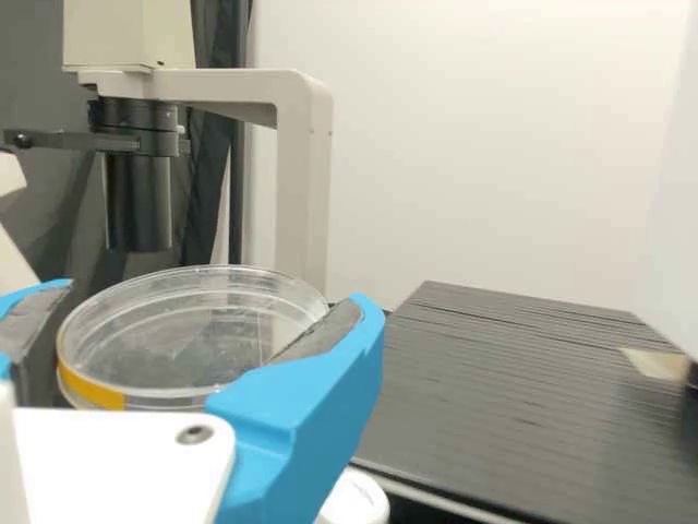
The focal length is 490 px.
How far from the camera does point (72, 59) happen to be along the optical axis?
1.113 ft

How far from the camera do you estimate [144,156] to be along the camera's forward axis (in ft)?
1.159

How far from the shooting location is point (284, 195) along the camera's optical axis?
31.3 cm

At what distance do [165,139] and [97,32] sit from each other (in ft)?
0.256

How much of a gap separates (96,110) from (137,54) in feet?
0.173

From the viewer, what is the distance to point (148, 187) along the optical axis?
361mm

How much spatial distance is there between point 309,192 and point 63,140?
0.151 m

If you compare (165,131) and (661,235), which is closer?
(165,131)

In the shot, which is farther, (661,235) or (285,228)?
(661,235)

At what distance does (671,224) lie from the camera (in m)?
0.495

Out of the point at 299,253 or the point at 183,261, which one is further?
the point at 183,261

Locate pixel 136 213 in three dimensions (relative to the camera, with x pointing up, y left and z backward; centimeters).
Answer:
(3.5, 15.5, -36.2)

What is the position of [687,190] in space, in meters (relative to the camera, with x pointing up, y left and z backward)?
(0.067, -0.320, -0.467)

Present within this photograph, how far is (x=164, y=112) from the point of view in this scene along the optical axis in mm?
351

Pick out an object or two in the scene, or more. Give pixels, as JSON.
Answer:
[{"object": "clear petri dish", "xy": [191, 338]}]

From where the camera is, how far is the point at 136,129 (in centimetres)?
34.5

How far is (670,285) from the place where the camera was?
19.28 inches

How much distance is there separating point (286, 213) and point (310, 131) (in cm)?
5.3
